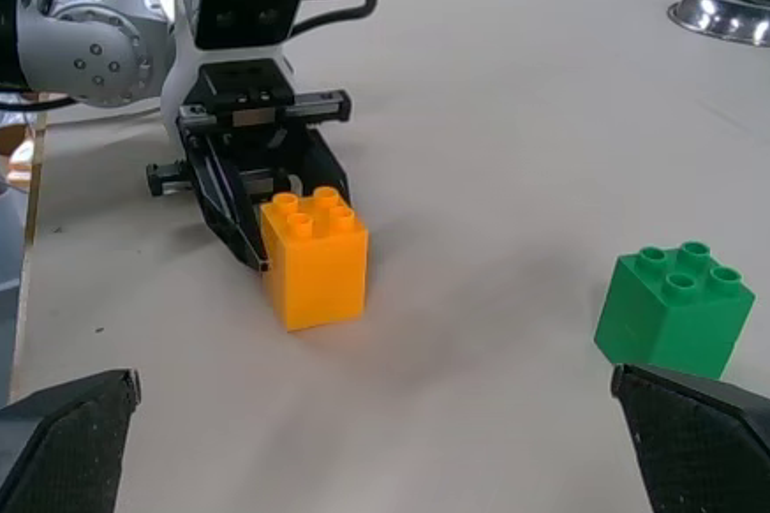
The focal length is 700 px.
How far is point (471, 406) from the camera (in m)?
0.241
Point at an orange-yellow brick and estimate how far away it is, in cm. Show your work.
Position in the image: (316, 238)
Edges: (312, 197), (319, 323)
Size in the image = √((319 − 312)² + (323 − 197)²) = 126 px
Real size ≈ 4.9 cm
Depth = focal length × real size ÷ size in the image = 700 × 4.9 ÷ 126 = 27.2 cm
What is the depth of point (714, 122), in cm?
42.4
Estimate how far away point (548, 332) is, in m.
0.270
